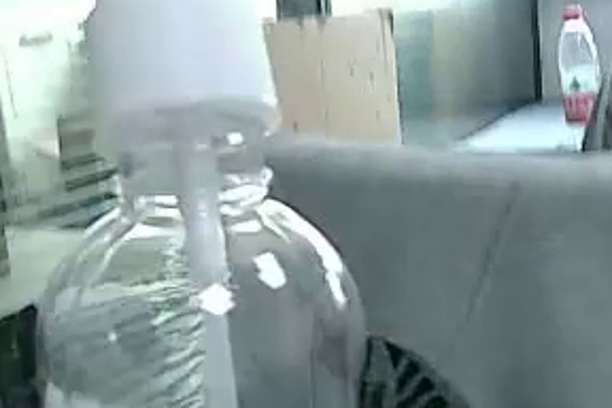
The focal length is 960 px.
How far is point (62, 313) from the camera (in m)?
0.122
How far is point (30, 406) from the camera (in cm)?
11.9
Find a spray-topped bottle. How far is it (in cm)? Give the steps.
Pixel: (200, 332)
Edges: (69, 257), (339, 259)
Size in pixels = sqrt((339 - 69)**2 + (259 - 257)**2) = 270 px
Actual size ~ 3.5 cm
Distance = focal length * actual size / size in pixels = 960 * 3.5 / 270 = 12.4 cm
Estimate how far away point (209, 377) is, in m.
0.115
